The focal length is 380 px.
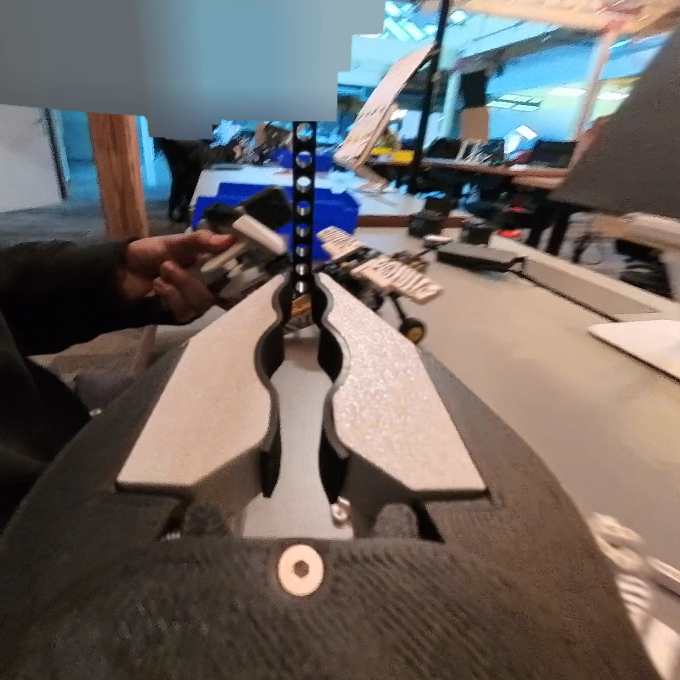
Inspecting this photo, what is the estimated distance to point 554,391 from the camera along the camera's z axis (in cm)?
38.3

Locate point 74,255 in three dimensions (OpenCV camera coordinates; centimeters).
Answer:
(-25.1, -8.0, 32.7)

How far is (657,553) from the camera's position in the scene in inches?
9.70

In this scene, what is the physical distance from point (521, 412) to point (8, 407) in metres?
0.395

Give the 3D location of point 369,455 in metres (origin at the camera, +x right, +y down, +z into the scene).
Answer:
(0.005, 0.020, 0.072)

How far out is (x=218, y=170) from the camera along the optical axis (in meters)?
1.716

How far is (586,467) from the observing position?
300 mm

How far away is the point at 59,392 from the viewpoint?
0.312 metres

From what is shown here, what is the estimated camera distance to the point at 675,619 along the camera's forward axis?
0.706 ft

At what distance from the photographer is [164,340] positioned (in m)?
0.391

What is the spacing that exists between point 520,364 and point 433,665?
0.414 m

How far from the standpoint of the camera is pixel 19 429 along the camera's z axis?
0.245 meters

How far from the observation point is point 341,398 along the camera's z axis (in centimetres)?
8.2

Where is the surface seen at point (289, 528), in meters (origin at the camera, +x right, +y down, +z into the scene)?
(-0.031, 0.107, 0.225)

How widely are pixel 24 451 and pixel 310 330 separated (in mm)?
280

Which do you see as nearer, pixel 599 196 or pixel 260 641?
pixel 260 641

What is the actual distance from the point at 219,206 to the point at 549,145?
355.9 cm

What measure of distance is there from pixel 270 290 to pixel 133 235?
2.101 m

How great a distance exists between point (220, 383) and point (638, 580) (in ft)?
0.825

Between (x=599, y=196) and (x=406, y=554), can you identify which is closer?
(x=406, y=554)
